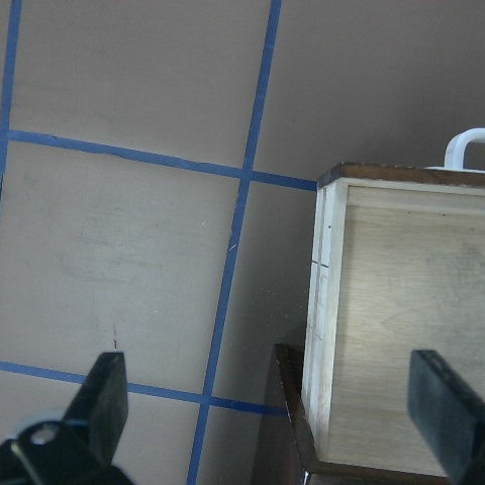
does the tool need to go right to center on the white bar handle
Answer in JSON. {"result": true}
Distance from the jaw tips to the white bar handle along the approach axis? Give it in meters. Answer in JSON. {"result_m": 0.226}
